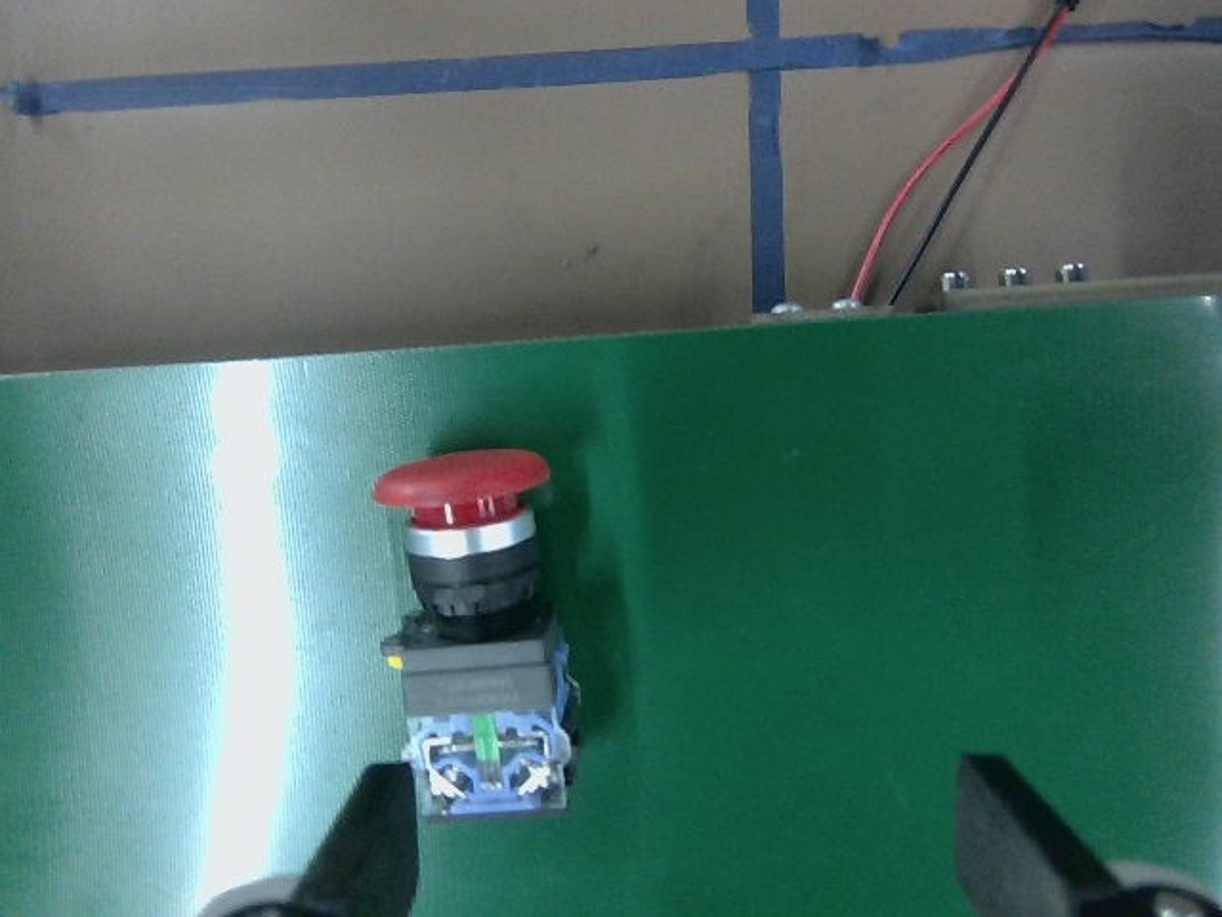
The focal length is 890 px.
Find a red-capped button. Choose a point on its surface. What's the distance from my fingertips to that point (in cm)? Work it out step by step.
Where the fingertips would meet: pixel (680, 778), depth ~ 16.0 cm
Red-capped button: pixel (455, 488), depth ~ 19.9 cm
Ahead = object depth - fingertip depth = 19.9 - 16.0 = 3.9 cm
Right of the fingertips ~ -4.8 cm
Down from the fingertips ~ -5.1 cm
Distance = sqrt(ahead**2 + right**2 + down**2) = sqrt(3.9**2 + (-4.8)**2 + (-5.1)**2) = 8.0 cm
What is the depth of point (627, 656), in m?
0.222
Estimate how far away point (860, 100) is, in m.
0.276
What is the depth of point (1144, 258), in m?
0.276
